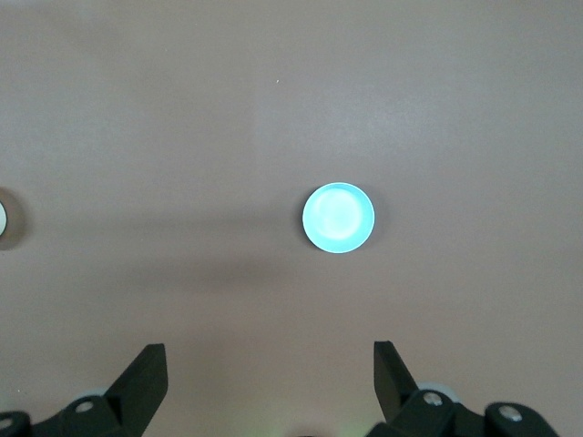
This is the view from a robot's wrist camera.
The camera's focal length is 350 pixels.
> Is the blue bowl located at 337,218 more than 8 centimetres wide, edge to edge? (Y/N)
Y
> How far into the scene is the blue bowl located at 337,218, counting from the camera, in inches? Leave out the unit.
24.7
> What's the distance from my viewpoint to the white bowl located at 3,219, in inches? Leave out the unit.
25.3
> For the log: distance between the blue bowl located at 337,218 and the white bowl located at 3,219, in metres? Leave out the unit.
0.614
